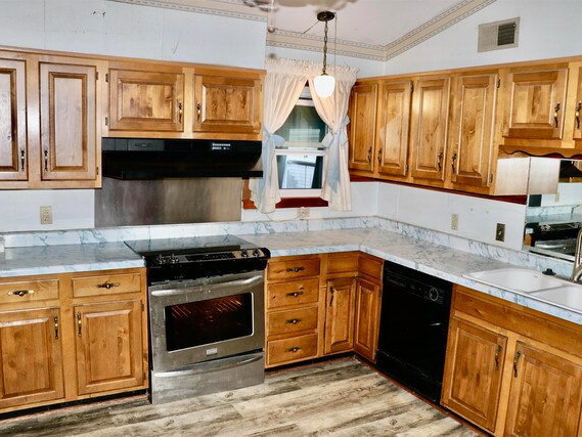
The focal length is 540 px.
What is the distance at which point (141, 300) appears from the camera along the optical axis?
3387 mm

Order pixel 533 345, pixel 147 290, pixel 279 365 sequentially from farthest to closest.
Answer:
pixel 279 365 → pixel 147 290 → pixel 533 345

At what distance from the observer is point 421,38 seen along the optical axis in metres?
4.24

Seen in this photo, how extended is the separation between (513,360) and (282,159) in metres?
2.41

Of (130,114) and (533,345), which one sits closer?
(533,345)

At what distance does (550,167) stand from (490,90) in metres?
0.63

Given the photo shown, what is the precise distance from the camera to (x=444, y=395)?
343 cm

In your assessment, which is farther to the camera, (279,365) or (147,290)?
(279,365)

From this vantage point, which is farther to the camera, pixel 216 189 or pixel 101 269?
pixel 216 189

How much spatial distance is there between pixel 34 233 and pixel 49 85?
992 mm

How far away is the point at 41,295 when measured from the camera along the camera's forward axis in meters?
3.14

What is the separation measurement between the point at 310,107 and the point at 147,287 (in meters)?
2.09

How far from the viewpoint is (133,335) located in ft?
11.2

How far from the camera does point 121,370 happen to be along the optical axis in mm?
3415

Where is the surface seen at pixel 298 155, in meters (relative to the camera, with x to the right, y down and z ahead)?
(0.06, -0.54, 4.55)

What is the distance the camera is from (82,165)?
3.42m

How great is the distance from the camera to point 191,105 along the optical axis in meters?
3.63

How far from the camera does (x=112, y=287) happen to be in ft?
10.8

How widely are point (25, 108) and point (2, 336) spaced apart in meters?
1.33

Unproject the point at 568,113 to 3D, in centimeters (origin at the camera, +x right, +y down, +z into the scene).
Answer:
(150, -57, 287)

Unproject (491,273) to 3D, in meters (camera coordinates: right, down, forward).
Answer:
(1.27, 0.35, 3.37)

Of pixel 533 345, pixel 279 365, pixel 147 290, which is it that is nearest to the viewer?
pixel 533 345

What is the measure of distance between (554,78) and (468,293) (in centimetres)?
131
